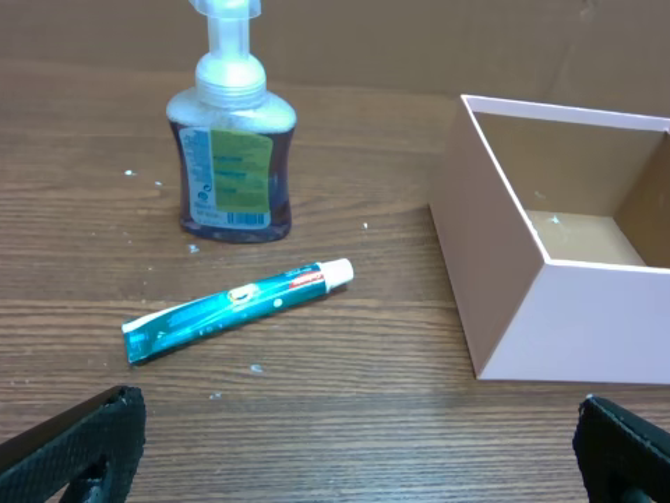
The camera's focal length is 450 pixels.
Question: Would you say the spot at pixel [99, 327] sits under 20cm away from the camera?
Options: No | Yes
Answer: No

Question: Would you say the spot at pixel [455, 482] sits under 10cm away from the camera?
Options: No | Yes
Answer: No

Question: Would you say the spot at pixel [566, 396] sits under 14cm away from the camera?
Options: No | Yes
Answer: No

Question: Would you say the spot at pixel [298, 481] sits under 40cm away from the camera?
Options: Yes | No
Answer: Yes

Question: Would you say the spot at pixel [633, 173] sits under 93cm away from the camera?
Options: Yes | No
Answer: Yes

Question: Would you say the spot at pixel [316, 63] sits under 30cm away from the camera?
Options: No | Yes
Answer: No

